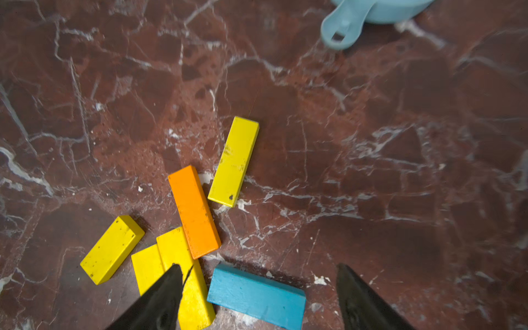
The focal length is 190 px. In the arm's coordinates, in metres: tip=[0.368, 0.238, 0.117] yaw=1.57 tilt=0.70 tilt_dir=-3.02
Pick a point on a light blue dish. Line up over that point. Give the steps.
Light blue dish: at (343, 25)
Where the gripper would land: (268, 241)
Gap right in the picture ≈ 0.079 m
Gap up in the picture ≈ 0.201 m
Picture right, in the arm's axes = (cos(yaw), sin(yaw)) = (cos(1.57), sin(1.57)) = (0.001, 1.000)
Picture up, in the arm's axes = (-sin(yaw), cos(yaw)) = (-1.000, 0.001)
Move = gap right × picture right + gap up × picture up = 0.079 × (0.001, 1.000) + 0.201 × (-1.000, 0.001) = (-0.201, 0.079) m
Target = tip + move = (0.368, 0.238) + (-0.201, 0.079) = (0.167, 0.317) m
Length of the move = √((-0.201)² + 0.079²) = 0.216 m
Lined up to begin with (within 0.02 m)? 0.216 ≥ 0.02, so no
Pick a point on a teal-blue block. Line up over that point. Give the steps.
Teal-blue block: at (257, 294)
Where the gripper would land: (268, 241)
Gap right in the picture ≈ -0.010 m
Gap up in the picture ≈ -0.042 m
Picture right, in the arm's axes = (cos(yaw), sin(yaw)) = (cos(1.57), sin(1.57)) = (0.001, 1.000)
Picture up, in the arm's axes = (-sin(yaw), cos(yaw)) = (-1.000, 0.001)
Move = gap right × picture right + gap up × picture up = -0.010 × (0.001, 1.000) + (-0.042) × (-1.000, 0.001) = (0.042, -0.010) m
Target = tip + move = (0.368, 0.238) + (0.042, -0.010) = (0.410, 0.228) m
Length of the move = √(0.042² + (-0.010)²) = 0.043 m
Lined up to begin with (within 0.02 m)? 0.043 ≥ 0.02, so no
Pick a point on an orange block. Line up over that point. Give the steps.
Orange block: at (194, 211)
Where the gripper would land: (268, 241)
Gap right in the picture ≈ -0.076 m
Gap up in the picture ≈ 0.028 m
Picture right, in the arm's axes = (cos(yaw), sin(yaw)) = (cos(1.57), sin(1.57)) = (0.001, 1.000)
Picture up, in the arm's axes = (-sin(yaw), cos(yaw)) = (-1.000, 0.001)
Move = gap right × picture right + gap up × picture up = -0.076 × (0.001, 1.000) + 0.028 × (-1.000, 0.001) = (-0.028, -0.076) m
Target = tip + move = (0.368, 0.238) + (-0.028, -0.076) = (0.340, 0.162) m
Length of the move = √((-0.028)² + (-0.076)²) = 0.081 m
Lined up to begin with (within 0.02 m)? 0.081 ≥ 0.02, so no
